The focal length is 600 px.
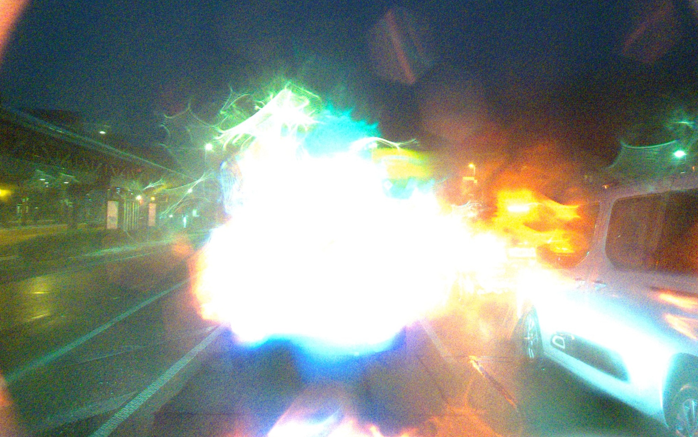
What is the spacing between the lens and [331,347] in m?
5.45

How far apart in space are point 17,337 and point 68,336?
61 cm

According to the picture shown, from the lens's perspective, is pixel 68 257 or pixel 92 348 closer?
pixel 92 348

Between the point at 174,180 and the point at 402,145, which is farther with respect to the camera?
the point at 174,180

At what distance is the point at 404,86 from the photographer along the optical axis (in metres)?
49.0

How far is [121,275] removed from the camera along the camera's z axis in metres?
15.1

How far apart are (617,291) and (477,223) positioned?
5.54 metres

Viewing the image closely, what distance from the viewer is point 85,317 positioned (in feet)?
28.9

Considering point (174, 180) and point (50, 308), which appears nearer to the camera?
point (50, 308)

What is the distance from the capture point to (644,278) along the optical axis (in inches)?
157

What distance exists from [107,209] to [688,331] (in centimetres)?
3095

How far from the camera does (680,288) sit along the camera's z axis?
3.57 metres

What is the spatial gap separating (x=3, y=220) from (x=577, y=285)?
55.3 m

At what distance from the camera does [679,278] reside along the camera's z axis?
11.8 ft

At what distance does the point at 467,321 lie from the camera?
29.2 feet

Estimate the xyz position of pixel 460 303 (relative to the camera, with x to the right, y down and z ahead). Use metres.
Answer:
(1.91, 1.40, 10.35)

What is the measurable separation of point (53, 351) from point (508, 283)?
6.62 m

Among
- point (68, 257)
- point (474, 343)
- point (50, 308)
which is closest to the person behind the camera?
point (474, 343)

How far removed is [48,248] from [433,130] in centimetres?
3504

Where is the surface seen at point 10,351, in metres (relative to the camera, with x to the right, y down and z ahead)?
(-3.72, 1.39, 6.70)

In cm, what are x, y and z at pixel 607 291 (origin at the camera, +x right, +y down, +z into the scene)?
(198, 53, 459)

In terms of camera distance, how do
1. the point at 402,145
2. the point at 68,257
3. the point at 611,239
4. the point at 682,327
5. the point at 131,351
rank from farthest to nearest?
the point at 402,145, the point at 68,257, the point at 131,351, the point at 611,239, the point at 682,327

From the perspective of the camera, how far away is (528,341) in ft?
20.9
